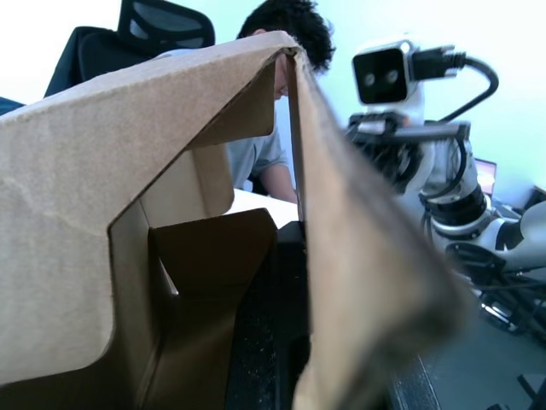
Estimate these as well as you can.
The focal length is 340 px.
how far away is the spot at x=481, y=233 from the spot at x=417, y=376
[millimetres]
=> 355
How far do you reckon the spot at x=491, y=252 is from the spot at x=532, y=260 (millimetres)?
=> 35
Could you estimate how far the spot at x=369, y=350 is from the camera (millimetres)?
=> 52
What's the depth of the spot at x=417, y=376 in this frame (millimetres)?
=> 62
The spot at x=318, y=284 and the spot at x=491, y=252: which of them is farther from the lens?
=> spot at x=491, y=252
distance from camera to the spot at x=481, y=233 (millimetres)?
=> 357
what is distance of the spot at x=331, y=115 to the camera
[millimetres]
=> 77
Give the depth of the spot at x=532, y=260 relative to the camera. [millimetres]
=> 327
